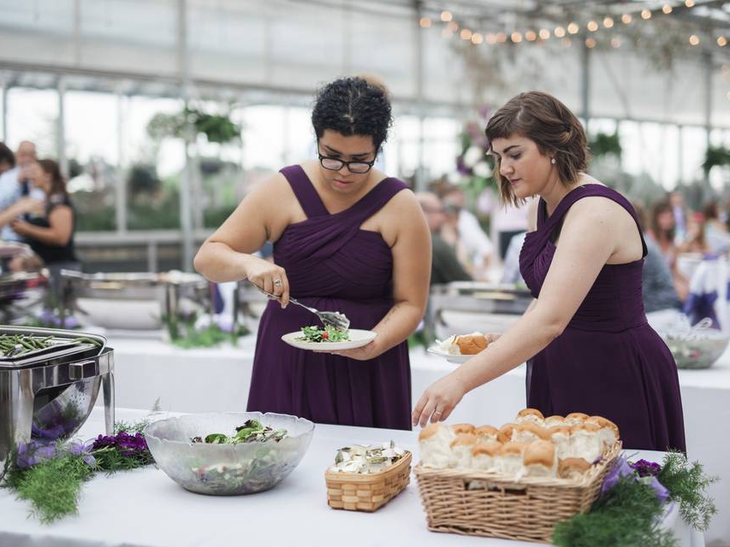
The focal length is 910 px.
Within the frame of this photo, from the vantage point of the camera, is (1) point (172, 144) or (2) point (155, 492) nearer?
(2) point (155, 492)

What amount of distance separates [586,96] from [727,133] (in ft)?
11.2

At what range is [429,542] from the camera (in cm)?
134

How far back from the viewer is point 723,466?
9.22 ft

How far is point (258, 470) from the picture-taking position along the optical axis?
154 cm

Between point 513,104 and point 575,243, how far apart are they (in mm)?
350

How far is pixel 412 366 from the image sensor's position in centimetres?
317

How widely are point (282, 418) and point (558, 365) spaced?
2.19 ft

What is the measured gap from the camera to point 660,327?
3.34 metres

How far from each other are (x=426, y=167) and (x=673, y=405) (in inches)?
366

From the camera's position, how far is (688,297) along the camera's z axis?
503 cm

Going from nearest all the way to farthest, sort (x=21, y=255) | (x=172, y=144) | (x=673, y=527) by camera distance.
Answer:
(x=673, y=527)
(x=21, y=255)
(x=172, y=144)

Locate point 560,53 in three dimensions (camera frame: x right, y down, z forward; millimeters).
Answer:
(2621, -2947, 12191)

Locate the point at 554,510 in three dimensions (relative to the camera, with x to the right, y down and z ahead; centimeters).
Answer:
(27, 34, 131)

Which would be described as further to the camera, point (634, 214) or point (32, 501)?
point (634, 214)

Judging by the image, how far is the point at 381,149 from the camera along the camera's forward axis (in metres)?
2.19

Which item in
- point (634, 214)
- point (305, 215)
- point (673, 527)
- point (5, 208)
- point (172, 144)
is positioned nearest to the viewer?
point (673, 527)

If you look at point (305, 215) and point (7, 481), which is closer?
point (7, 481)

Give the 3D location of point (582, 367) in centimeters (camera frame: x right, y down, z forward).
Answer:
(49, 21, 203)

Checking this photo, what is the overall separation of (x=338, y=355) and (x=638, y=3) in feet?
32.6

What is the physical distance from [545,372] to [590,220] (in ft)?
1.47

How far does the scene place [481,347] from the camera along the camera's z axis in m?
2.10

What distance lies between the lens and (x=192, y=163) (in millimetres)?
9454
